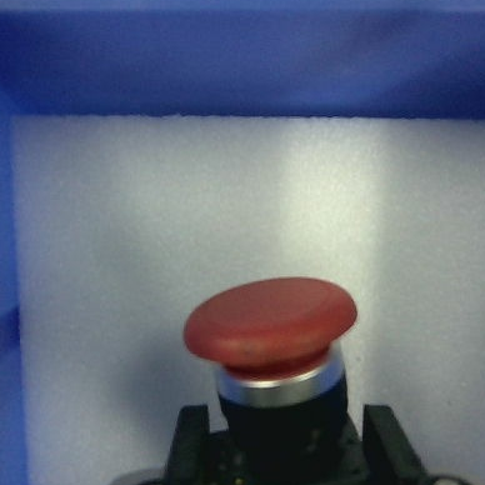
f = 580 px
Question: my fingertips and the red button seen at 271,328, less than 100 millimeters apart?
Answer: Yes

